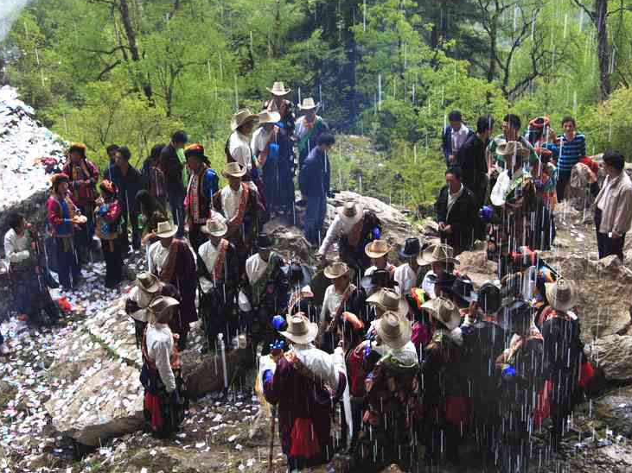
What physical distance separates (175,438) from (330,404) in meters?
2.26

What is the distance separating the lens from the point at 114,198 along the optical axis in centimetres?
1048

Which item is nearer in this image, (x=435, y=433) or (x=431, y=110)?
(x=435, y=433)

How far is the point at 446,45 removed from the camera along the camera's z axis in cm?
1949

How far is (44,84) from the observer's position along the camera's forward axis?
60.6 ft

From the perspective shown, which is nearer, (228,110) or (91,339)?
(91,339)

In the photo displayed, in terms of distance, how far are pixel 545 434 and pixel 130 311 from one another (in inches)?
172

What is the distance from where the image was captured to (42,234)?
1143 cm

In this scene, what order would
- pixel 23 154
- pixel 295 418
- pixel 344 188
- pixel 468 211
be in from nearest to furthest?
pixel 295 418 → pixel 468 211 → pixel 23 154 → pixel 344 188

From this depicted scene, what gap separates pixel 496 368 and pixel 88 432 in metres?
4.61

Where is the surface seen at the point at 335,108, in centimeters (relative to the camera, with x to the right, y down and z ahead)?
(65, -440, 2225)

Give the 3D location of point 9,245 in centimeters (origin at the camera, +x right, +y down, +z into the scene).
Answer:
(-458, 14, 967)

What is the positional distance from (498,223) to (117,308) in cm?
560

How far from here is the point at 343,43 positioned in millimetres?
21487

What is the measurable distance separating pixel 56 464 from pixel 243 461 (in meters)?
2.42

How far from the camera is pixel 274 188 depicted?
10175 mm

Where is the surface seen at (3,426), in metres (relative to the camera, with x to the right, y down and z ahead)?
(-3.99, 2.44, 8.26)

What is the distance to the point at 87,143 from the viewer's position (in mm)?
14789

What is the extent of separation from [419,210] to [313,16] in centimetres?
956

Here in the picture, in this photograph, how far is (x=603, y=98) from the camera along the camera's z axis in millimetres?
20314

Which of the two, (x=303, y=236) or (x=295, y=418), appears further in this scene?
(x=303, y=236)

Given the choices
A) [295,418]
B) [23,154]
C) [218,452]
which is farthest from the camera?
[23,154]

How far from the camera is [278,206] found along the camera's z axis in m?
10.4
